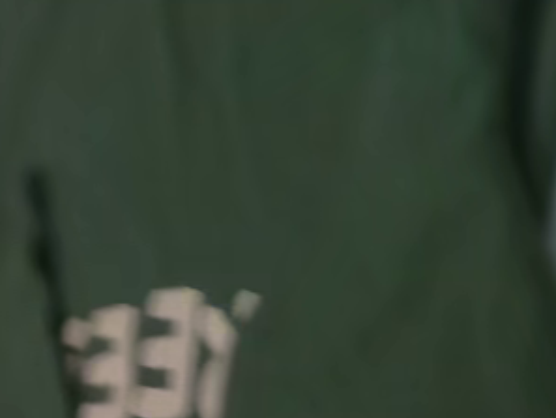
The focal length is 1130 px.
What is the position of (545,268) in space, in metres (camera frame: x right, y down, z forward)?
(0.075, 0.017, 0.313)

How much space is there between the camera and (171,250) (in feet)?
1.56

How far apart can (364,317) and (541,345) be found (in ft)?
0.27

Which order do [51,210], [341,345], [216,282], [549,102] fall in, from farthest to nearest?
1. [51,210]
2. [216,282]
3. [341,345]
4. [549,102]

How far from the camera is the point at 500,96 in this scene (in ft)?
1.11

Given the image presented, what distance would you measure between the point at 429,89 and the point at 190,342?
147 millimetres

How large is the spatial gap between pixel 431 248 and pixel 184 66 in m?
0.19

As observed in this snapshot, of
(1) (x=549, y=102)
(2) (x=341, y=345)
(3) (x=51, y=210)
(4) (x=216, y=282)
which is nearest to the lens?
(1) (x=549, y=102)

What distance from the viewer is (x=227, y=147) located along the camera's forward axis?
1.525 feet

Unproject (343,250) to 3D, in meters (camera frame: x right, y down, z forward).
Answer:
(0.023, 0.014, 0.395)

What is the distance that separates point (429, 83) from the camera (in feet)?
1.23

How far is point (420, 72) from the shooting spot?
0.38 meters

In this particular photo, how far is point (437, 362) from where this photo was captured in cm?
34.3

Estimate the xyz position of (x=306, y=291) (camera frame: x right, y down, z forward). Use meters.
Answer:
(0.010, 0.029, 0.405)

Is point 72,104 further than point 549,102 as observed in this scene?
Yes

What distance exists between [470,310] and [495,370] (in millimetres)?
21

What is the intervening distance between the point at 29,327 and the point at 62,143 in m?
0.09

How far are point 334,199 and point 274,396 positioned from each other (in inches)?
2.87

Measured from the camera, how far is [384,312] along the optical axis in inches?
14.61

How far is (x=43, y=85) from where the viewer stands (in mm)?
602

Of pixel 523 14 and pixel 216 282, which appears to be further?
pixel 216 282

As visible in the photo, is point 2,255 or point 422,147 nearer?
point 422,147

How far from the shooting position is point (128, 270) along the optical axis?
1.633 feet
